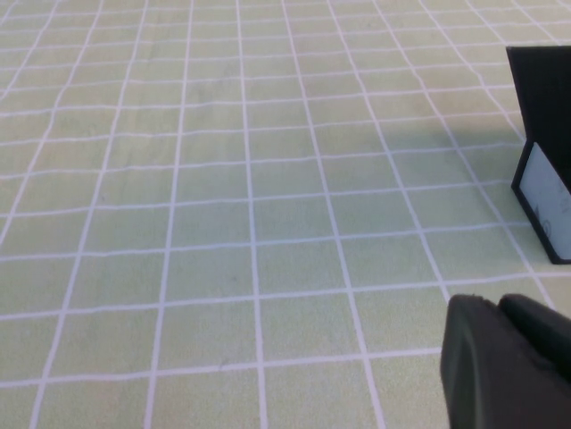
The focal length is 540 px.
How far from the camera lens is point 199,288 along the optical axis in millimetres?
296

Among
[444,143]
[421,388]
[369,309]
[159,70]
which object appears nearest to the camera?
[421,388]

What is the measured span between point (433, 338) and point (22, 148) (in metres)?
0.313

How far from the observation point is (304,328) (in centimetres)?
27.5

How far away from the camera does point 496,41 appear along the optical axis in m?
0.495

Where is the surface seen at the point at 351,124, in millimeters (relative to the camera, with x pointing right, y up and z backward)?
(52, 73, -407)

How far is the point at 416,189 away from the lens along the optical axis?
1.147 feet

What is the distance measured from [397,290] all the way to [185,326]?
0.114 metres

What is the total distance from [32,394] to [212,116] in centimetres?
24.1

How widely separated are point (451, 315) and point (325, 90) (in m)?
0.354

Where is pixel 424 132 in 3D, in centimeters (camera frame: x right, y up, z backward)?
(10.4, 6.5, -39.6)

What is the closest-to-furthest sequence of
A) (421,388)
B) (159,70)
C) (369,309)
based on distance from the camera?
(421,388) → (369,309) → (159,70)

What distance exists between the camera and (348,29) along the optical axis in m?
0.526

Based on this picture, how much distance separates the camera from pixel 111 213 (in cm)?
34.2

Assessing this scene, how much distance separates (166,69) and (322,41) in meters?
0.148

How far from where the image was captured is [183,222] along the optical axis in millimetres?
334

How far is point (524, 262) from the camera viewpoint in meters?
0.302

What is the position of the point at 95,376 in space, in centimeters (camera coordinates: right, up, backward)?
(-8.9, -7.4, -25.9)

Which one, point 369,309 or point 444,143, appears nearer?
point 369,309

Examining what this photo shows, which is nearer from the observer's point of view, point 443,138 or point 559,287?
point 559,287

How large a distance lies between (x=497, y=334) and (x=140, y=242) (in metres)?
0.262

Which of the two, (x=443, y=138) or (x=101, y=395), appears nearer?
(x=101, y=395)

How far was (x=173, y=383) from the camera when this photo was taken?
255 millimetres
